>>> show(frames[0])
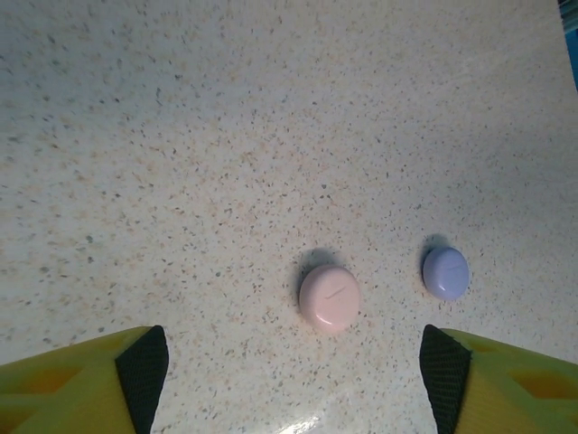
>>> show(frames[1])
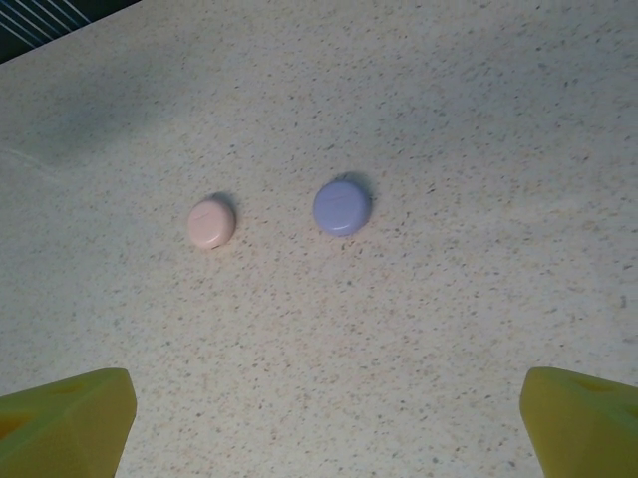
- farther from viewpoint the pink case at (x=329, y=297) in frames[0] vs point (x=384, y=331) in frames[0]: point (x=384, y=331) in frames[0]
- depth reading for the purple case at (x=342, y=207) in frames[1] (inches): 13
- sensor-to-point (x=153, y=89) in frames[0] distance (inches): 9
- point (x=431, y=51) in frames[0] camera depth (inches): 15
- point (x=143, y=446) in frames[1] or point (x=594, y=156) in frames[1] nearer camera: point (x=594, y=156) in frames[1]
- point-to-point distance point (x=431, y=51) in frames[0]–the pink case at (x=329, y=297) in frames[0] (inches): 12
